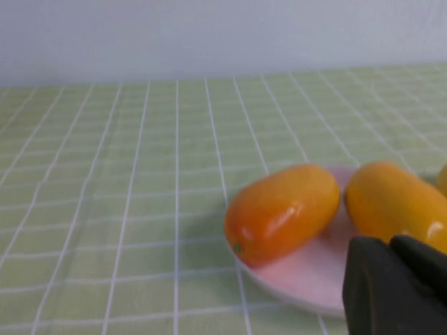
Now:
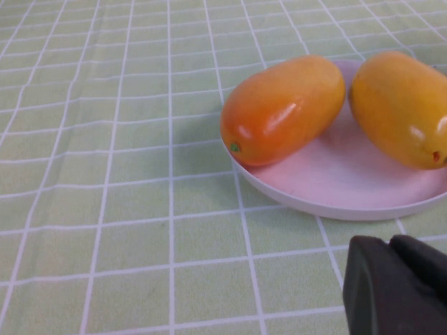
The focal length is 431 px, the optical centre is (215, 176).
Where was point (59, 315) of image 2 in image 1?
out of view
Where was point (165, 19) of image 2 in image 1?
[174, 123]
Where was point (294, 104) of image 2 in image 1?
[293, 208]
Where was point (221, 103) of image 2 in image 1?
[225, 203]
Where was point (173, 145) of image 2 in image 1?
[179, 241]
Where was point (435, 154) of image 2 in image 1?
hidden
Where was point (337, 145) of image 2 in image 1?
[335, 244]
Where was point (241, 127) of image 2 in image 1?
[243, 229]
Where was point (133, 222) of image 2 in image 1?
[139, 318]
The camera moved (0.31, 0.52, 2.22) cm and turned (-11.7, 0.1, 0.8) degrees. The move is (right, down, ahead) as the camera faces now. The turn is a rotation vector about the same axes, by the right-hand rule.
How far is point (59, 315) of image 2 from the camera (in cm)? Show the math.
Same point in image 1: out of view, so can't triangulate
Depth ≈ 24.6 cm
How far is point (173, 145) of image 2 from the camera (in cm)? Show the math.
Same point in image 1: (179, 241)
Lens distortion: small
Without the rotation = (179, 241) rotated by (11.7, -0.1, -0.8) degrees = (179, 153)
Parallax in y = 153 - 145 = 8 px, too small to triangulate
Depth ≈ 35.4 cm
